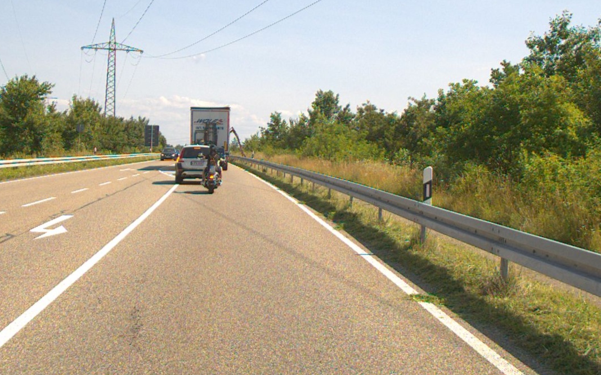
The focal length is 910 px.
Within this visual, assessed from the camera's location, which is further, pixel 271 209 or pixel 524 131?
pixel 524 131

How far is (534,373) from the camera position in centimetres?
645

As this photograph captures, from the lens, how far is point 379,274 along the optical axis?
11.3 metres

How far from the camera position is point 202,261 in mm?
12145

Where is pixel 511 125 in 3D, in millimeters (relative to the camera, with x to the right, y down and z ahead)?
(6701, -1896, 29509)

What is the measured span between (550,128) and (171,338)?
23.1 m

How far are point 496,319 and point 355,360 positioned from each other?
7.00ft

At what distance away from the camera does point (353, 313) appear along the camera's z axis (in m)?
8.58

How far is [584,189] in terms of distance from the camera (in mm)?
17771

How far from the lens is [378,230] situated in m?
16.2

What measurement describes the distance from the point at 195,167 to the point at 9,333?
29466 millimetres

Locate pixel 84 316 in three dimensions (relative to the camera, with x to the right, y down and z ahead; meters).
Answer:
(-1.94, 1.10, 8.09)

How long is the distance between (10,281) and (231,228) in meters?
7.31

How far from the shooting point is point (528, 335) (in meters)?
7.53

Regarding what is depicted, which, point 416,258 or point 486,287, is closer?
point 486,287

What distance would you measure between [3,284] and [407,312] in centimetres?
438

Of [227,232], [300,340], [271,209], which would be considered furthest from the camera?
[271,209]

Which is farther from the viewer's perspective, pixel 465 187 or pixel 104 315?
pixel 465 187

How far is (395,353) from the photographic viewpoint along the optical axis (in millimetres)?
6920

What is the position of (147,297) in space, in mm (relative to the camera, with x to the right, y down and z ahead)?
(-1554, 1060, 9156)

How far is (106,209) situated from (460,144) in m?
13.3

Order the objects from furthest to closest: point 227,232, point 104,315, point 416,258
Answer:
1. point 227,232
2. point 416,258
3. point 104,315

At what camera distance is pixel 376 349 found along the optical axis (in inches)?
279
